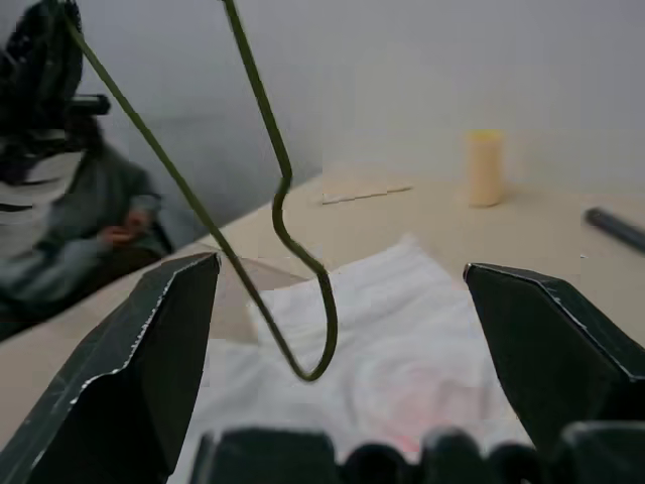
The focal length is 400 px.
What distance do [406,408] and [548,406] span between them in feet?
0.914

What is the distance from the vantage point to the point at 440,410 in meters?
0.313

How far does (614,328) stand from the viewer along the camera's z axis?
0.065 meters

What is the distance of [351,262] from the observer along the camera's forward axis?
58.3 centimetres

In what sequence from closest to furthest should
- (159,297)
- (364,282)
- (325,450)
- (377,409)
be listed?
(325,450), (159,297), (377,409), (364,282)

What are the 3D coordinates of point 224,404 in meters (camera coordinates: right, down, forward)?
(-0.089, 0.160, 0.379)

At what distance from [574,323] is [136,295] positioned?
0.247 feet

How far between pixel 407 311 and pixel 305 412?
175 mm

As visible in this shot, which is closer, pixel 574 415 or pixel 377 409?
pixel 574 415

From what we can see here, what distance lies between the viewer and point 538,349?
0.074m

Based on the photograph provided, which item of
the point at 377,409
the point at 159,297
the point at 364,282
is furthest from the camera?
the point at 364,282

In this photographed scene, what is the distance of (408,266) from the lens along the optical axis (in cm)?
53.8

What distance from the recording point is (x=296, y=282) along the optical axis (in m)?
0.563

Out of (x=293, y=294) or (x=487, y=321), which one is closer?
(x=487, y=321)

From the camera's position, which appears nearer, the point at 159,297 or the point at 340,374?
the point at 159,297

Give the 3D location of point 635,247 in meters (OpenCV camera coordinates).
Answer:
(0.379, 0.012, 0.468)

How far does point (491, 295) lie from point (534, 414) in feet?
0.087

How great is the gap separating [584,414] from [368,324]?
0.387 meters

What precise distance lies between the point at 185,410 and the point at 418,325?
0.381 meters

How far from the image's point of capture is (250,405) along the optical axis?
1.203 feet

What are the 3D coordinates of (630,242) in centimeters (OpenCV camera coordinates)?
(38.0, 0.6, 47.7)

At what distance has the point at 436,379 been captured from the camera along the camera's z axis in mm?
345

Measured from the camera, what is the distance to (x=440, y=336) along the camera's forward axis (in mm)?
399
